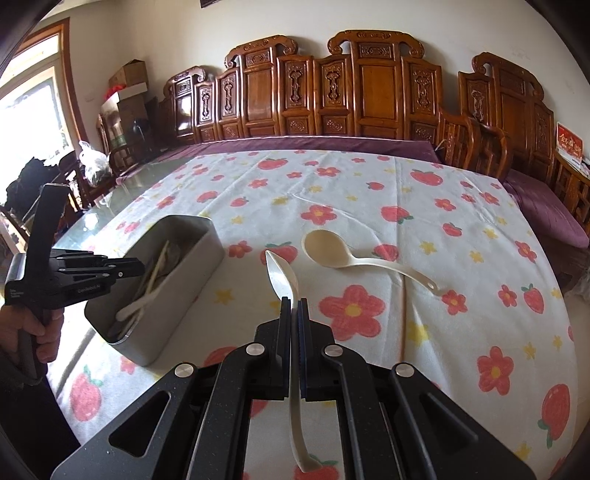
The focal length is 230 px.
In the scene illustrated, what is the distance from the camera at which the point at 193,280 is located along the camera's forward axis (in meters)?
0.25

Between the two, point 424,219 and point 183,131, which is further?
point 183,131

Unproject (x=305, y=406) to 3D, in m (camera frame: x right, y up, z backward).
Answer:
(0.010, -0.132, -0.158)

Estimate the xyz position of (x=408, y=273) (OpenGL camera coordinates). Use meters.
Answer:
(0.125, -0.027, -0.226)

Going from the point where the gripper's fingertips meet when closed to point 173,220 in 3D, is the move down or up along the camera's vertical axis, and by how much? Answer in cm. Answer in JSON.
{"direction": "up", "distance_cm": 8.2}

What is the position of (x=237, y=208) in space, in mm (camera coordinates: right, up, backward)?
(-103, 76, -407)

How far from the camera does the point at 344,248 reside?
27.7cm

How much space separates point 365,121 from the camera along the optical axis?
1013 millimetres

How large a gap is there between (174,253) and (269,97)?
4.019 feet

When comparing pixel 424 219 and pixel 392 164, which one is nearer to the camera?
pixel 424 219

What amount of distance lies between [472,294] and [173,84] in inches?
83.63

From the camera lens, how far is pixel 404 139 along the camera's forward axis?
3.202 ft

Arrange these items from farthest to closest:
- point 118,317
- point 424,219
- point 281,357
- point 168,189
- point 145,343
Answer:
1. point 168,189
2. point 424,219
3. point 118,317
4. point 145,343
5. point 281,357

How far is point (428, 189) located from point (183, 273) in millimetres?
449

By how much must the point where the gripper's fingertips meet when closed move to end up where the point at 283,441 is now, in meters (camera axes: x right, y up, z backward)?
(-0.010, -0.119, -0.006)

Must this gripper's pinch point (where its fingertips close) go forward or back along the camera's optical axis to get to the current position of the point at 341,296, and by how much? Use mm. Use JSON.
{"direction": "forward", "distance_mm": 111}

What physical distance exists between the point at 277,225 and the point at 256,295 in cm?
13.2

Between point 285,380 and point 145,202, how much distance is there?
2.059 ft

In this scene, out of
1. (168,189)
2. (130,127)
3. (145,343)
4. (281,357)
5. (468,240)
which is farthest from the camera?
(130,127)

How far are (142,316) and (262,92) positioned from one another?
139.4 cm

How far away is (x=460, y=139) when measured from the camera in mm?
570

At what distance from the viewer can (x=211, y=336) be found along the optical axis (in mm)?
220

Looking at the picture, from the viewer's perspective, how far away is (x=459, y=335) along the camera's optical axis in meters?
0.18

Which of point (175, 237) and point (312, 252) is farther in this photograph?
point (175, 237)

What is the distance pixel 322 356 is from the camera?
3.00 inches

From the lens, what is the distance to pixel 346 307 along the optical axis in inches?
8.98

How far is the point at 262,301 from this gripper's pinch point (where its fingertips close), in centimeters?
12.6
